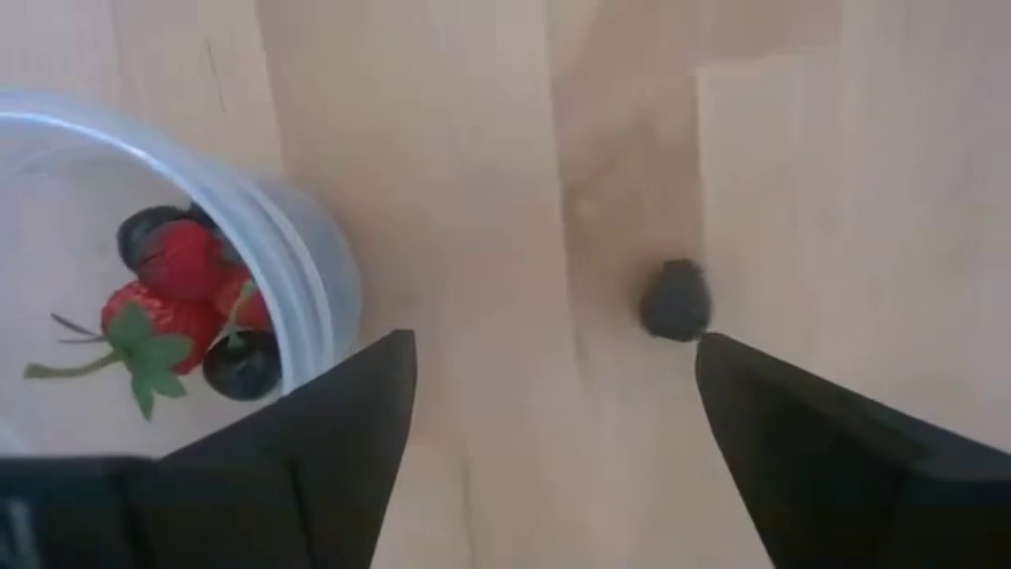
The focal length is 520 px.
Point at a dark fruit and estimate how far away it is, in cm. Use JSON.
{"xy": [676, 301], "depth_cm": 17.5}
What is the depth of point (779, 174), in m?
0.171
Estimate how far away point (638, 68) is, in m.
0.166
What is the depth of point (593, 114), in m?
0.169
